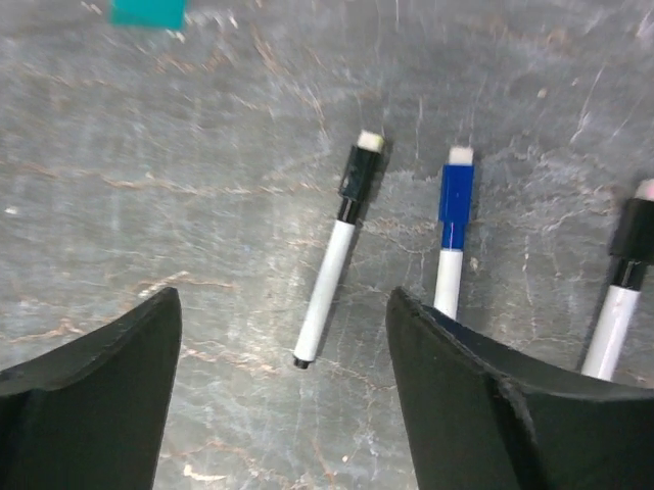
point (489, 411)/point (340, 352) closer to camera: point (489, 411)
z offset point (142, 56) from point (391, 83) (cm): 3.2
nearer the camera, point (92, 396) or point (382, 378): point (92, 396)
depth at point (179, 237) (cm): 22.8
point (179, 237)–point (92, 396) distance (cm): 15.8
